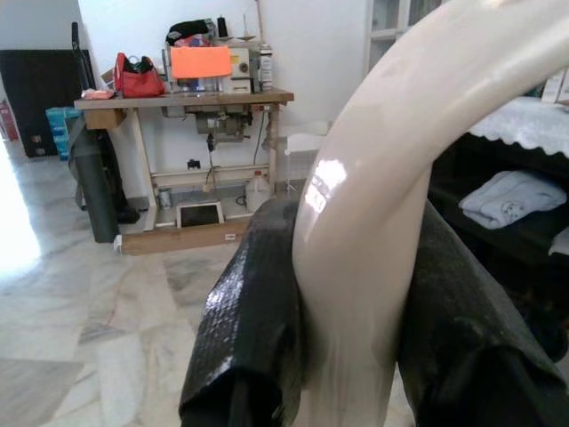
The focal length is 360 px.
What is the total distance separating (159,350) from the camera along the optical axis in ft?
3.729

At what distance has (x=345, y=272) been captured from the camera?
5.9cm

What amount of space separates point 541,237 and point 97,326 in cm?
137.8

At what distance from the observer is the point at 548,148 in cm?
91.4

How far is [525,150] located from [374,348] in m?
1.120

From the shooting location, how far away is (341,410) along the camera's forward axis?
0.252 ft

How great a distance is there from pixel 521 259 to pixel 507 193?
18.9 centimetres

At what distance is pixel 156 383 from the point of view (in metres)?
1.026

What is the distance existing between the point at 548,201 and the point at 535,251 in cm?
18.3

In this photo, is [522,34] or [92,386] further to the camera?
[92,386]

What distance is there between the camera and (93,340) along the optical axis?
118.1cm

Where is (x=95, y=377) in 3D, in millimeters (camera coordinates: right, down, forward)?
(-564, 505, 1045)

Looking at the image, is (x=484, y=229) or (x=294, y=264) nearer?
(x=294, y=264)

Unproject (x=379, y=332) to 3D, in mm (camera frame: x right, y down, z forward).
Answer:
(17, 23, 65)

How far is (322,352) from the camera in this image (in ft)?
0.224

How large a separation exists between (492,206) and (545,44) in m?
1.059

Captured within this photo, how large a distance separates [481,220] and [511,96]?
3.547ft

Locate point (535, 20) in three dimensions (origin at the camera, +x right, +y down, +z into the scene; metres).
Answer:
(0.042, -0.032, 0.062)

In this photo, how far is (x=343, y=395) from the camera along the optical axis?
0.243 ft

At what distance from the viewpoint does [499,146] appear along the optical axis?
1.052m
